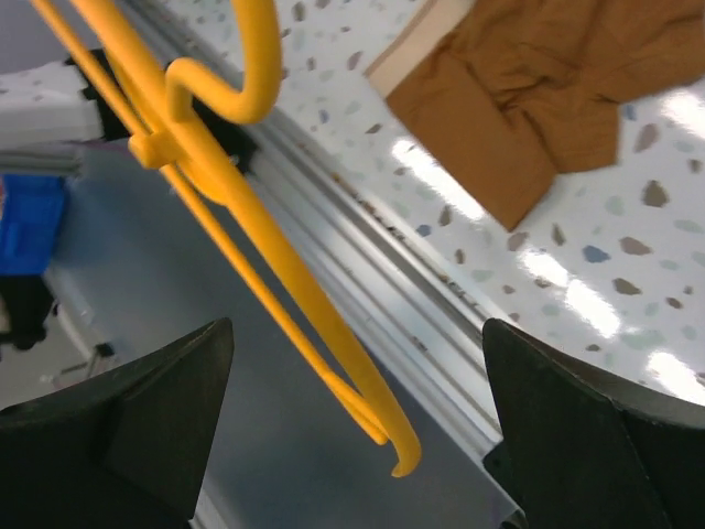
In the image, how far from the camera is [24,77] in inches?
15.72

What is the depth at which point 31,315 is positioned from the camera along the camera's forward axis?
182.3 cm

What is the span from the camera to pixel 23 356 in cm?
215.9

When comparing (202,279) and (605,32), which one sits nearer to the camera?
(605,32)

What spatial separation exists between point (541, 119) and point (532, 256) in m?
0.107

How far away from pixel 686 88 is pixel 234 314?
0.514 m

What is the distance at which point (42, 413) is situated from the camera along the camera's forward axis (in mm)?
65

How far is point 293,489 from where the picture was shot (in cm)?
55.0

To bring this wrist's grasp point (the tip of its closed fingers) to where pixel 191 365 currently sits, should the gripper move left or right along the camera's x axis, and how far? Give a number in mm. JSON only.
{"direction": "left", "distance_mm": 42}

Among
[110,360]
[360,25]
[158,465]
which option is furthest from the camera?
[110,360]

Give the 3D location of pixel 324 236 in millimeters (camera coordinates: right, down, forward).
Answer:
(-40, -38, 476)

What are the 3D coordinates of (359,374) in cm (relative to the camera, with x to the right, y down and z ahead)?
(-0.1, 3.6, 15.4)

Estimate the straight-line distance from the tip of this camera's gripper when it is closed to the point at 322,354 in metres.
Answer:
0.362

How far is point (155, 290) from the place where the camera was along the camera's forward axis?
0.677m

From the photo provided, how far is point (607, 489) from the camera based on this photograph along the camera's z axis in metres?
0.074

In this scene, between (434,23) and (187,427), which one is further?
(434,23)

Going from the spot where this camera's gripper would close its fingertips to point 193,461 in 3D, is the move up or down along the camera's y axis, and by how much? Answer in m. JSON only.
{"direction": "down", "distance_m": 0.032}

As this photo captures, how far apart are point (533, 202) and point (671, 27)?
0.136 metres

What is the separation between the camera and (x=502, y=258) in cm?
37.1

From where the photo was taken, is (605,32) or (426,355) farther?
(426,355)

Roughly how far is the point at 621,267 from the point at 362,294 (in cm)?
23.6

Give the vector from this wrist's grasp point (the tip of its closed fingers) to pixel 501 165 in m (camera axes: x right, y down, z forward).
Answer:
(0.113, -0.102, 0.194)

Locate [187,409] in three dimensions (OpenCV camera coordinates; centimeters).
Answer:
(-4.4, 3.5, 10.8)

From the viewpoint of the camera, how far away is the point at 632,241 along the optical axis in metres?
0.316

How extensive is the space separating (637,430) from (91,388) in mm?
97

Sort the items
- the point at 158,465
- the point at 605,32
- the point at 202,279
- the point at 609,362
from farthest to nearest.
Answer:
the point at 202,279, the point at 609,362, the point at 605,32, the point at 158,465
